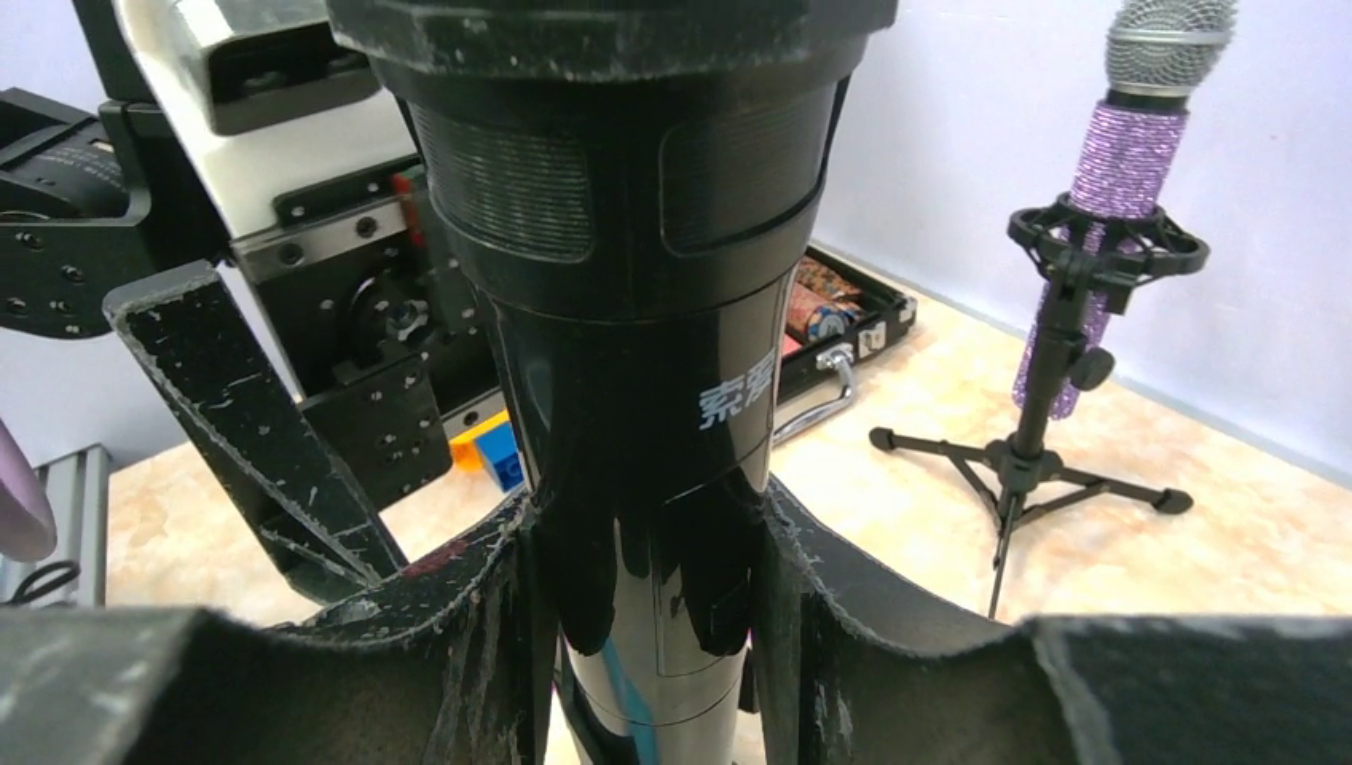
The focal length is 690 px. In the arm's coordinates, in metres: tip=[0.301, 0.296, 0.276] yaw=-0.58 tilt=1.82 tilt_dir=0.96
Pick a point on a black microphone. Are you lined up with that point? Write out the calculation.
Black microphone: at (638, 319)
Where the gripper would land if it went straight down: below the image
Error right in the image ~ 0.007 m
Error up in the image ~ -0.053 m (measured in the arm's xy plane; from this camera angle, the point appears above the landing spot)
Image right, in the arm's axes = (cos(yaw), sin(yaw)) = (cos(-0.58), sin(-0.58)) = (0.836, -0.548)
Image up, in the arm's axes = (-sin(yaw), cos(yaw)) = (0.548, 0.836)
Move = error right * image right + error up * image up = 0.007 * (0.836, -0.548) + (-0.053) * (0.548, 0.836) = (-0.023, -0.048) m
New position = tip + move = (0.301, 0.296) + (-0.023, -0.048) = (0.278, 0.248) m
Distance to move = sqrt((-0.023)**2 + (-0.048)**2) = 0.053 m
Lined up (within 0.02 m)? 0.053 >= 0.02, so no
